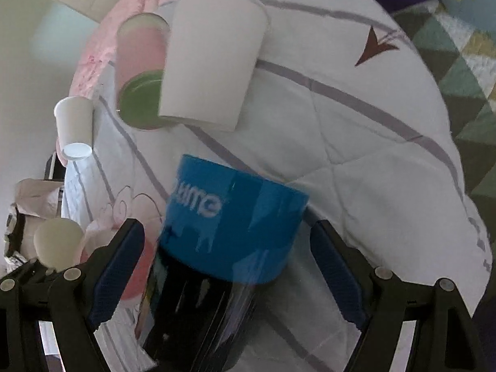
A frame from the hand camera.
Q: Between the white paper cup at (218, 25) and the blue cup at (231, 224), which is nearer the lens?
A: the blue cup
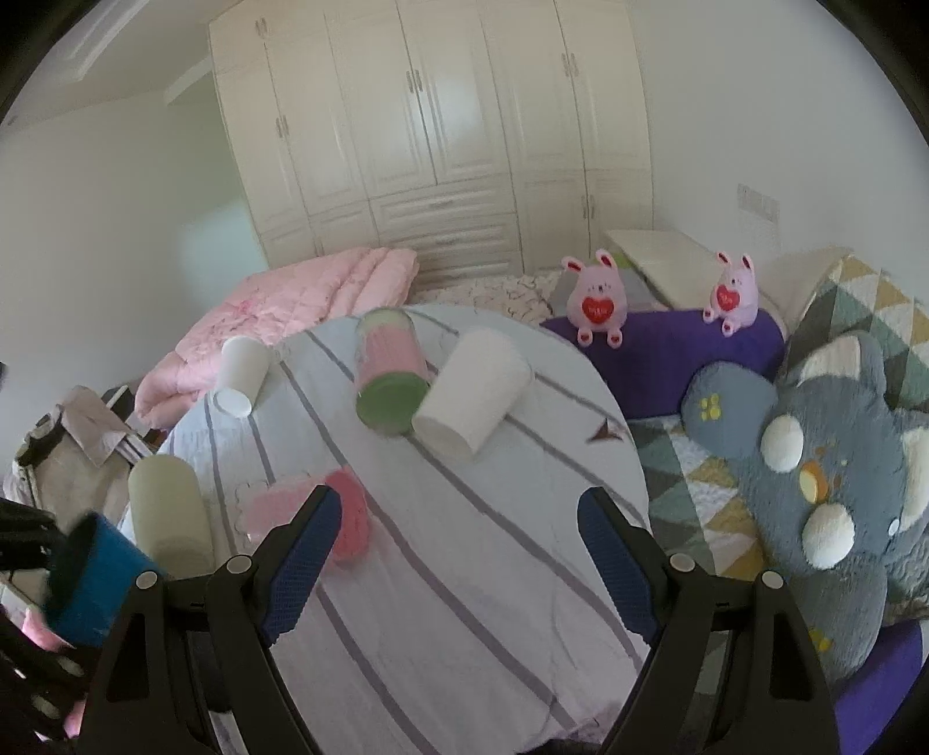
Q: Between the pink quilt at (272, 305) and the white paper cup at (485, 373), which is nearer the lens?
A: the white paper cup
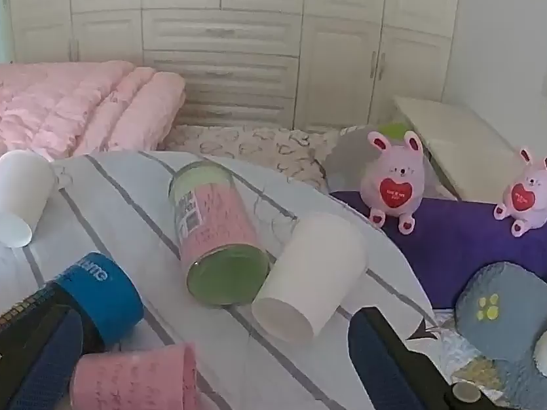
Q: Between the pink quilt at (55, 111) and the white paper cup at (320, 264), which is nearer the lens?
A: the white paper cup
